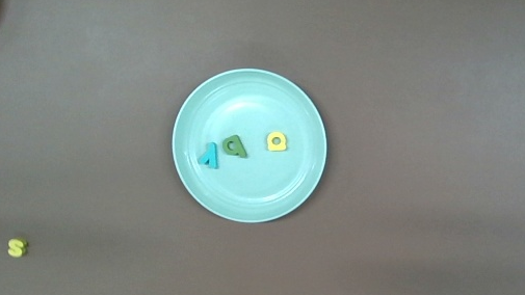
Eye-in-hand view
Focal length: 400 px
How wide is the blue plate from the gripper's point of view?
about 19.8 centimetres

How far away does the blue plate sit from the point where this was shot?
about 52.9 centimetres

